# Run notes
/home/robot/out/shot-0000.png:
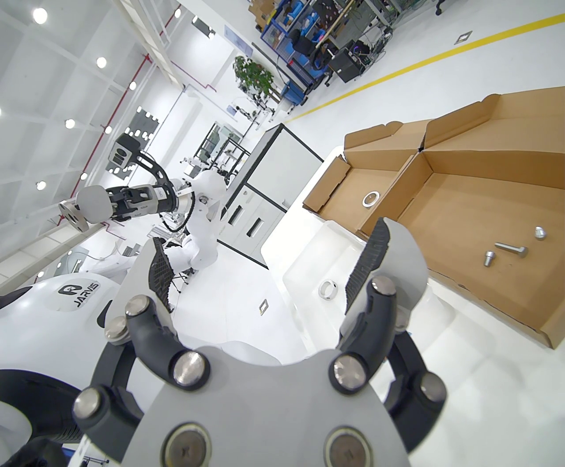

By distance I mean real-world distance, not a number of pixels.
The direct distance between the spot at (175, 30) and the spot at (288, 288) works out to 6.64 m.
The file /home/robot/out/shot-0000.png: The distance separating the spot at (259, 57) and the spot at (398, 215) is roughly 5.66 m.
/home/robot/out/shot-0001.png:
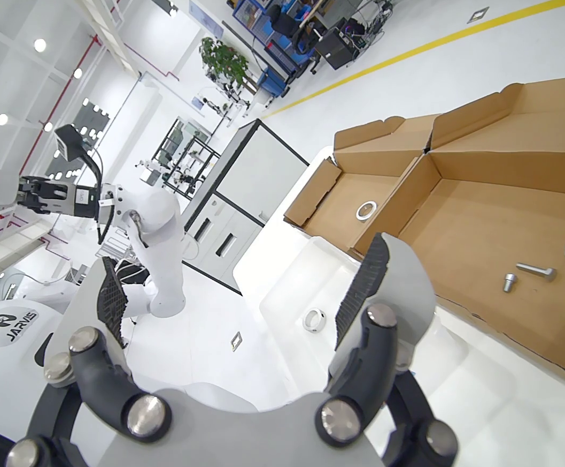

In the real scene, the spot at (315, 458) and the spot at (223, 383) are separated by 2.20 m, point to point.
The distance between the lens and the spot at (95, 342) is 0.07 m.
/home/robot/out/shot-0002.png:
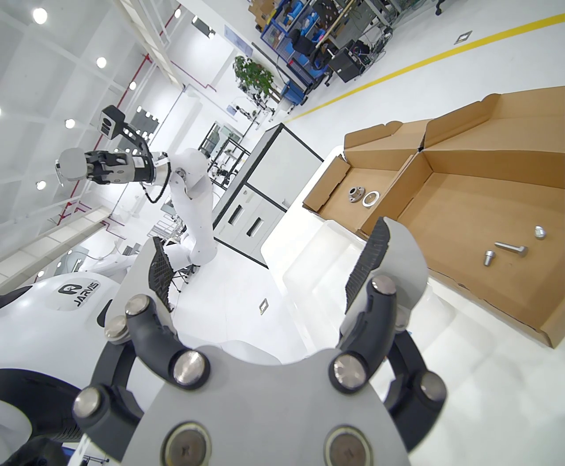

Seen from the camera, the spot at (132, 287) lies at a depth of 0.09 m.
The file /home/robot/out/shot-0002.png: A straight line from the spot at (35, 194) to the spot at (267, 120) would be 5.24 m long.
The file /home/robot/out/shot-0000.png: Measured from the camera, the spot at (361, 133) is 0.73 m away.
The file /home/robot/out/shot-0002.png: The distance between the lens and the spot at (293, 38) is 3.90 m.
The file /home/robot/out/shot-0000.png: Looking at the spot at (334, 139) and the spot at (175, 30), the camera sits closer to the spot at (334, 139).
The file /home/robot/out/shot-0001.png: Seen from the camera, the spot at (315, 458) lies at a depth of 0.05 m.
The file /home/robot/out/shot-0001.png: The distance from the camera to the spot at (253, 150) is 1.16 m.
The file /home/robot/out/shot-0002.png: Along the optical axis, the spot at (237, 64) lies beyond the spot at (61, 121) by 1.15 m.
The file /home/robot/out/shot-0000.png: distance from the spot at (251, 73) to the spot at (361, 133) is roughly 5.39 m
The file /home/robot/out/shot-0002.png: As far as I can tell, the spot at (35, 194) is 3.98 m from the camera.
